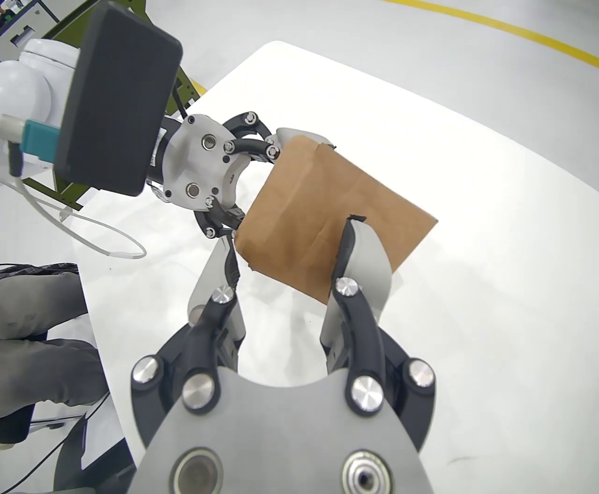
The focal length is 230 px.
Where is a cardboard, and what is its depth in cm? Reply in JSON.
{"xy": [288, 237], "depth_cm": 14.7}
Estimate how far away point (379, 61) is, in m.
1.266
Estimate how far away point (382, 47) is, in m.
1.301
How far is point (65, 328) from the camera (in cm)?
115.6
